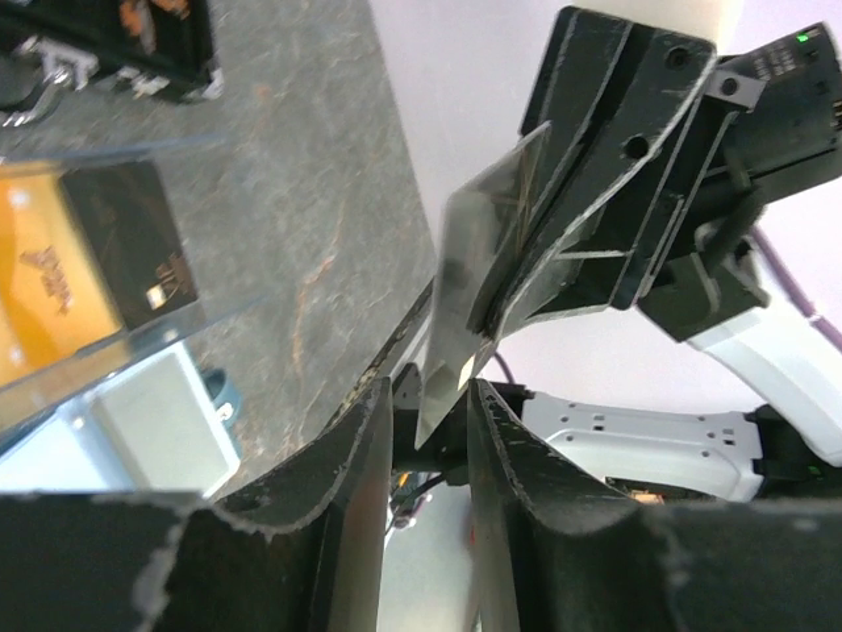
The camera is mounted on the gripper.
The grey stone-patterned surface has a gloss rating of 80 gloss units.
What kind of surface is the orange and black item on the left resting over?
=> A grey, stone-patterned surface
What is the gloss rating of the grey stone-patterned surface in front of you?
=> 80 gloss units
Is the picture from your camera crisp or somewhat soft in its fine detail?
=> Somewhat soft
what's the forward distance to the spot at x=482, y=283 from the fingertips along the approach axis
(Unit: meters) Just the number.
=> 0.037
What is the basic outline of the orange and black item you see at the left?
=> Rectangular
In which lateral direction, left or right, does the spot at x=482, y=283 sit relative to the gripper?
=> right
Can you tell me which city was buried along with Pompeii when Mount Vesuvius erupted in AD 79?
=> Herculaneum was also buried by the eruption of Mount Vesuvius in AD 79.
